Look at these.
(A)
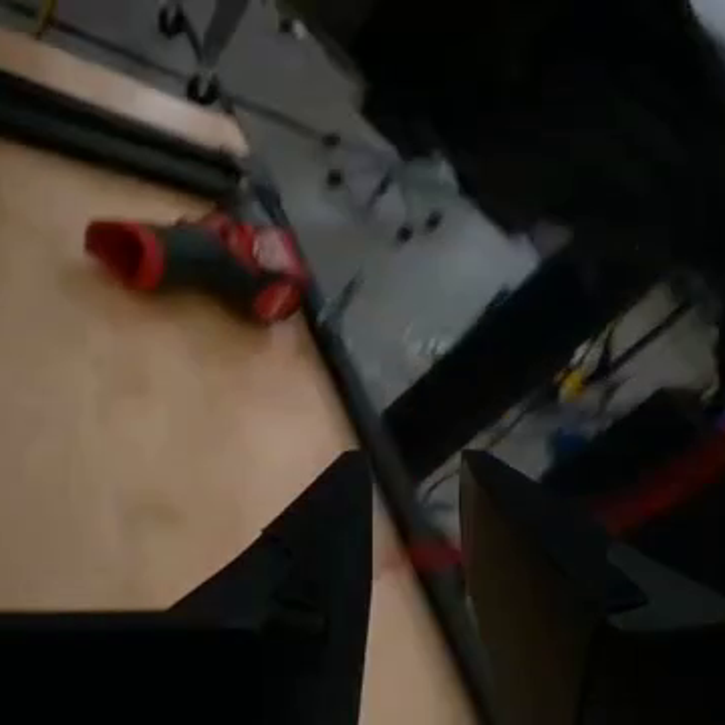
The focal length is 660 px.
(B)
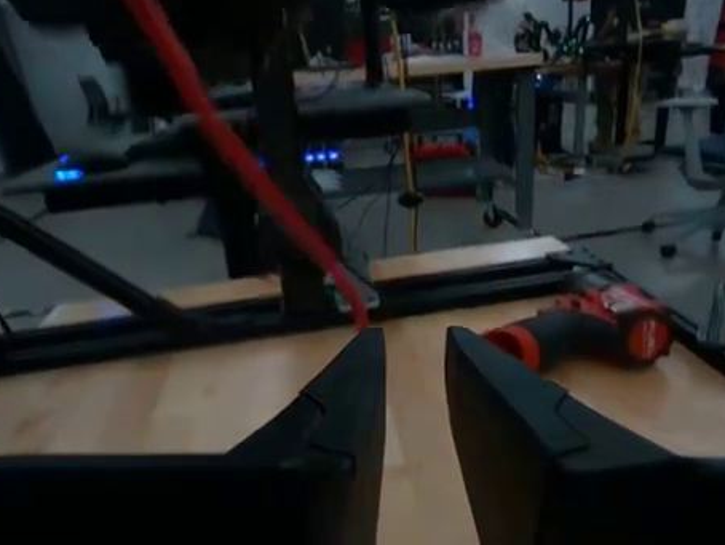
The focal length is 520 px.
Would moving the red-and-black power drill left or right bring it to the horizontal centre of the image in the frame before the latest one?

Right.

